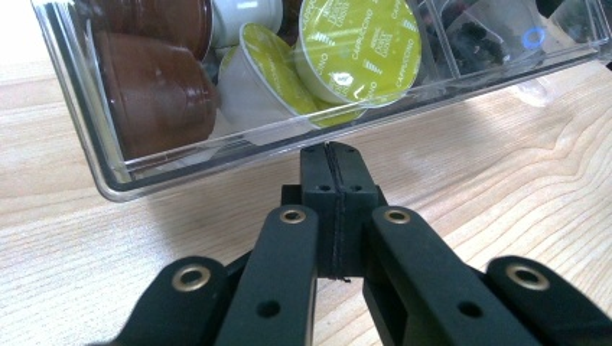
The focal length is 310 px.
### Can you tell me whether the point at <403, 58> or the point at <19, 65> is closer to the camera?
The point at <403, 58>

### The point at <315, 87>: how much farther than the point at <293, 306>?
Roughly 6.5cm

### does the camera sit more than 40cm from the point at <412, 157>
No

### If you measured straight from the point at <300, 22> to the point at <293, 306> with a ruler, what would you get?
Roughly 9.6cm

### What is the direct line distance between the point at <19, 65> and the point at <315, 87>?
Roughly 19.1cm

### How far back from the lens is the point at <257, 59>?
Roughly 11.0cm

